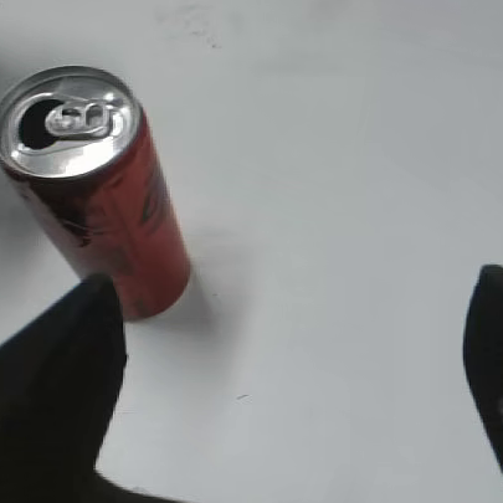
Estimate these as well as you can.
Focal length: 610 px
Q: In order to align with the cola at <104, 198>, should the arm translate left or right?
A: Relative to the end effector, the cola at <104, 198> falls on the left.
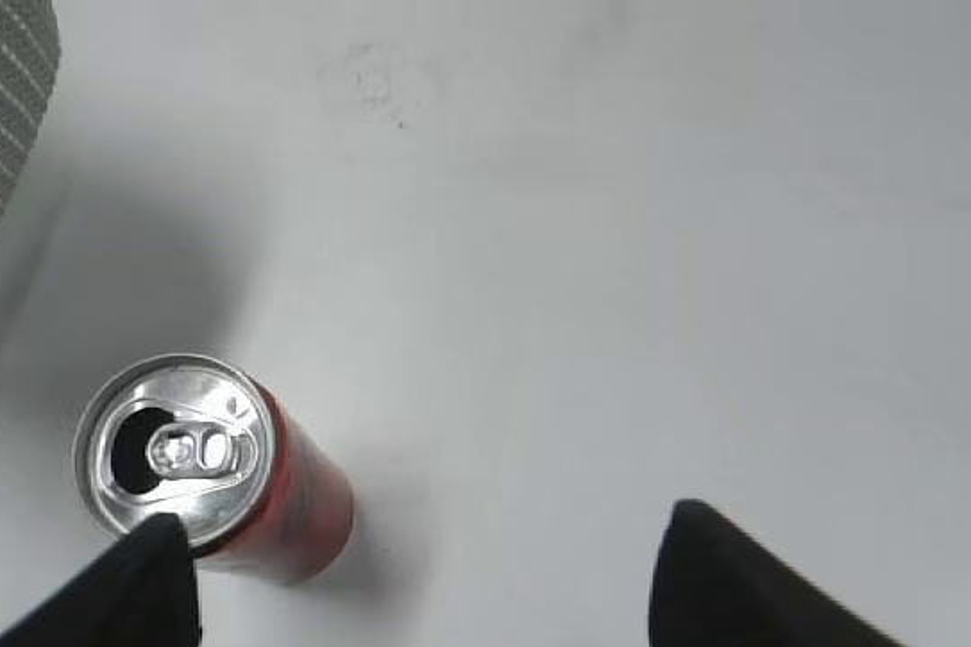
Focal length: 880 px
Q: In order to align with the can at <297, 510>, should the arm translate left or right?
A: Relative to the end effector, the can at <297, 510> falls on the left.
